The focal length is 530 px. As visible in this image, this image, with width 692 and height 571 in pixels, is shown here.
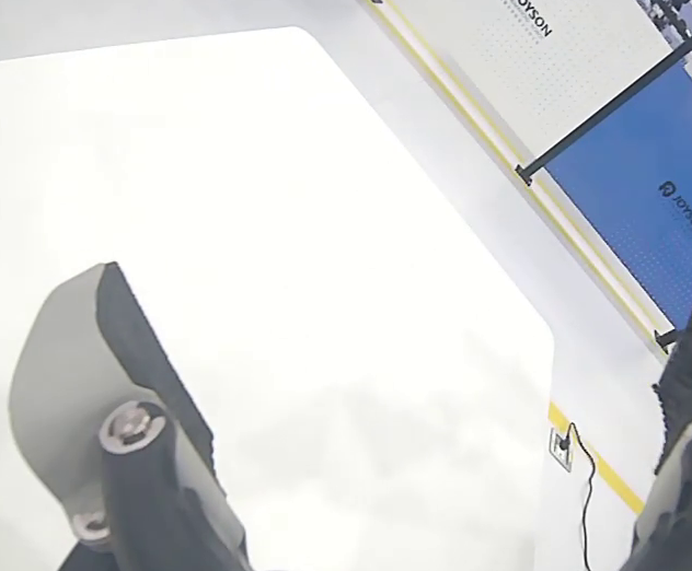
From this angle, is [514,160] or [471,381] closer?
[471,381]

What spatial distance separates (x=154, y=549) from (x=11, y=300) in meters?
0.287

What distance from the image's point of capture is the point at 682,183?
2746 millimetres

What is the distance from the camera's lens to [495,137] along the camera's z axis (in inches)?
124.14

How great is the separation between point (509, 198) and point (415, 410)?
2656 millimetres

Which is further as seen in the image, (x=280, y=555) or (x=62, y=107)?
(x=62, y=107)

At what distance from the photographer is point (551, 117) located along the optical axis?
9.625 ft

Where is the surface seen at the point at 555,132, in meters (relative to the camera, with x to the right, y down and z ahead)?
(1.245, -0.918, 2.969)

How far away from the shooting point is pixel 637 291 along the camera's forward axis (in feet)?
10.455

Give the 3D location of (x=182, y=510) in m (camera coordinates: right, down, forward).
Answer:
(-0.021, 0.029, 0.072)

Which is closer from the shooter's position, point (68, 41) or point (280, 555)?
point (280, 555)

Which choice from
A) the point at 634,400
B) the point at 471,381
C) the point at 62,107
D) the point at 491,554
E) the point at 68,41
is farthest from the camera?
the point at 634,400

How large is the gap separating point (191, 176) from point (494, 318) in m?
0.418

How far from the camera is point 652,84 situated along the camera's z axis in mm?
2580

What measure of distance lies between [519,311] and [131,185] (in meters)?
0.541

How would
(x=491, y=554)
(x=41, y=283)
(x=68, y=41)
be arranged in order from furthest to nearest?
(x=68, y=41) → (x=491, y=554) → (x=41, y=283)

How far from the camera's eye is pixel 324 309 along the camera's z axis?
470 mm

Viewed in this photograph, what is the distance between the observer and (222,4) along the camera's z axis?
1948 millimetres

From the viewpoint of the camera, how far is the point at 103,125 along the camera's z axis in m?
0.412

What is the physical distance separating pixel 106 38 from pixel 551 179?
8.338 ft

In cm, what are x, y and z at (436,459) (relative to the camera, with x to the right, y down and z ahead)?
(8.0, 15.6, 46.4)

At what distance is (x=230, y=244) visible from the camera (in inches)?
17.19

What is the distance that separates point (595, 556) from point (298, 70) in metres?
1.692
